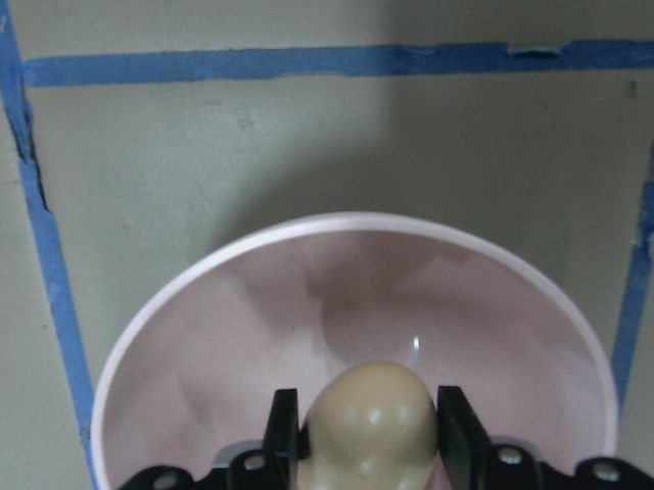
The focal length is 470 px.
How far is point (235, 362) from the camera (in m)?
0.187
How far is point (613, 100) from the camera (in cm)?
17.4
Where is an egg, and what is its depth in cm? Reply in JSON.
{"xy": [371, 423], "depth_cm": 13.9}
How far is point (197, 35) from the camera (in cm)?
16.4
